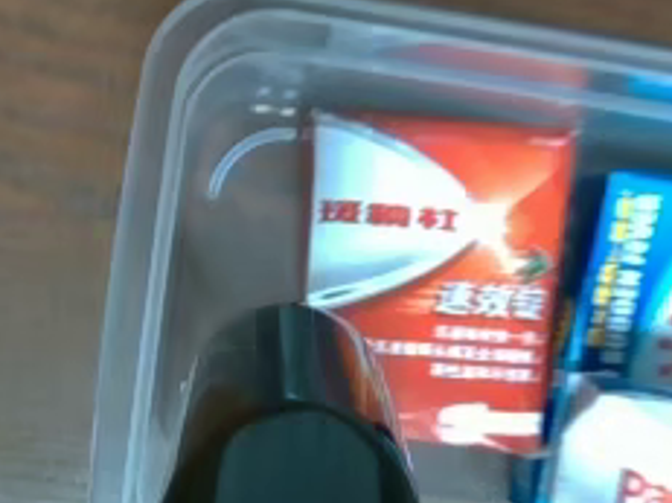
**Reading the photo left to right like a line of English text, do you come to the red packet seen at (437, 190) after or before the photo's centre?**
After

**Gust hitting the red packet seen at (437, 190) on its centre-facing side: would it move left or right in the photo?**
Right

